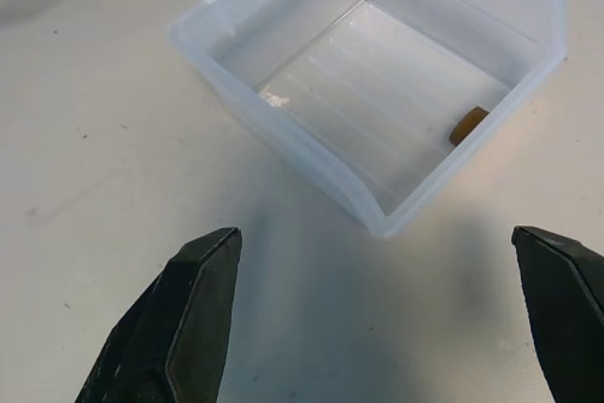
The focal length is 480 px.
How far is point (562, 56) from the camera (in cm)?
17.9
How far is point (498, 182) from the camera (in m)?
0.168
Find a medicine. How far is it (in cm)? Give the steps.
Location: (476, 115)
Endpoints: (450, 141), (482, 109)
Span in pixels = √((482 − 450)² + (141 − 109)²) = 45 px
Real span ≈ 1.8 cm
Depth = focal length × real span / span in pixels = 480 × 1.8 / 45 = 19.2 cm
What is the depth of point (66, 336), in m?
0.165
